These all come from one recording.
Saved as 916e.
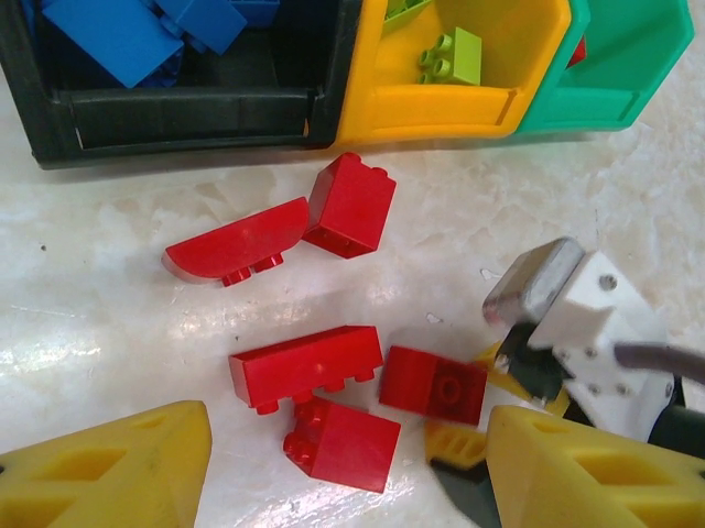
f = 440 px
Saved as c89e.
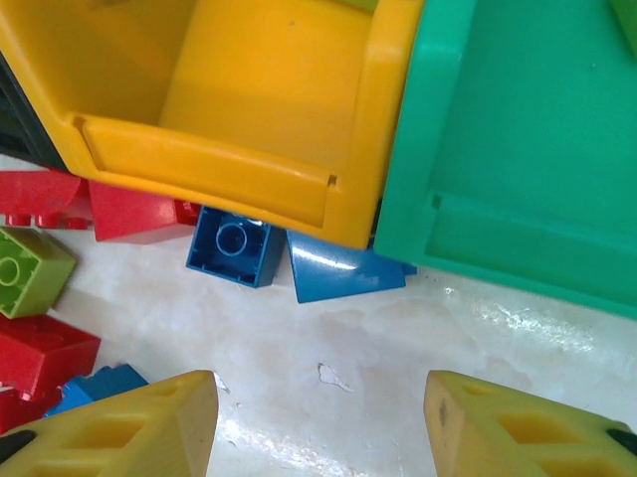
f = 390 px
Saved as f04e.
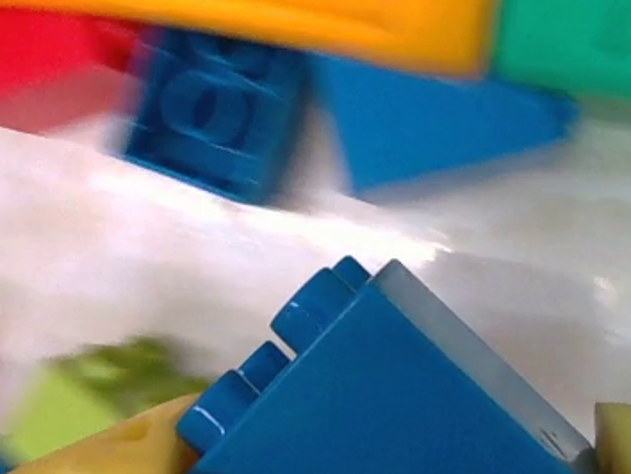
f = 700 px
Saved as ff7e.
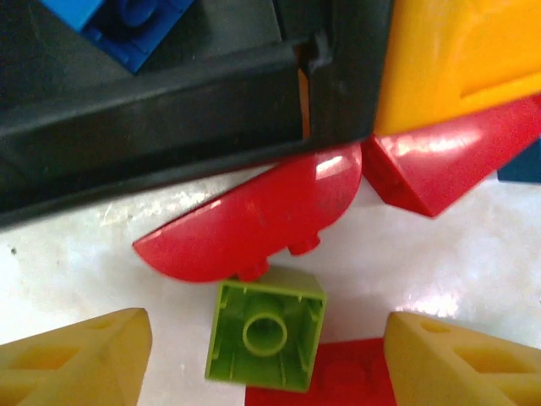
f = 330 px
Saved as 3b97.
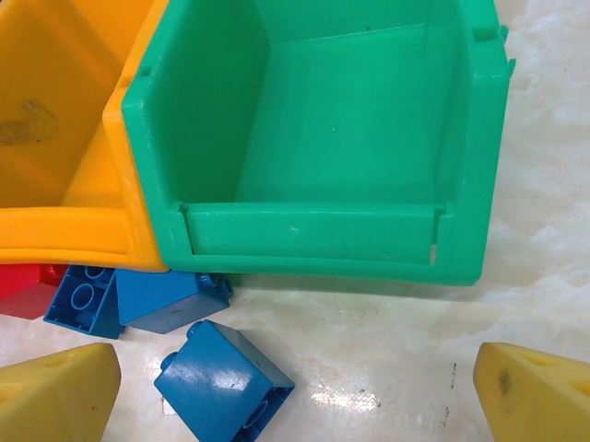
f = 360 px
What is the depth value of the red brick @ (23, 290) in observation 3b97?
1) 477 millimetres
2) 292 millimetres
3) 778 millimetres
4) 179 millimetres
4) 179 millimetres

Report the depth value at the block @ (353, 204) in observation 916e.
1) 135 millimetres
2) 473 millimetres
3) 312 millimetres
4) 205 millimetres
4) 205 millimetres

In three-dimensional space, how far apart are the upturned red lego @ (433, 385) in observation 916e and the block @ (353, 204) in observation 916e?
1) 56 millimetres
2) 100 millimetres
2) 100 millimetres

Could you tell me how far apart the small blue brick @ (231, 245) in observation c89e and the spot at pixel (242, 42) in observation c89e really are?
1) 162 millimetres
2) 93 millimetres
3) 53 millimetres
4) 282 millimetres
2) 93 millimetres

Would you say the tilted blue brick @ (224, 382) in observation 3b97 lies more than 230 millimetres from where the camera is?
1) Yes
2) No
2) No

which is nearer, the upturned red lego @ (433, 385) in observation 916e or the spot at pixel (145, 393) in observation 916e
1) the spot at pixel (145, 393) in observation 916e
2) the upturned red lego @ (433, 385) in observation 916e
1) the spot at pixel (145, 393) in observation 916e

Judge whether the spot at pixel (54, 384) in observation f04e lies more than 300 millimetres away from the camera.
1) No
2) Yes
1) No

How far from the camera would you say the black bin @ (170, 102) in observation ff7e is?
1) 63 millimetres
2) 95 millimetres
1) 63 millimetres

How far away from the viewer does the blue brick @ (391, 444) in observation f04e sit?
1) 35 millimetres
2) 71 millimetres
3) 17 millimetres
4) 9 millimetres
2) 71 millimetres

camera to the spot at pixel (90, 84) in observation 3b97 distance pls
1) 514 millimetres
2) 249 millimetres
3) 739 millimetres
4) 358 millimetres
2) 249 millimetres

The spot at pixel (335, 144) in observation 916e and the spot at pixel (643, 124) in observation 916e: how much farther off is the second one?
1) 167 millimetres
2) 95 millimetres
1) 167 millimetres

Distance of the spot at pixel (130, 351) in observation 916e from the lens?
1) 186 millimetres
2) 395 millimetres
1) 186 millimetres

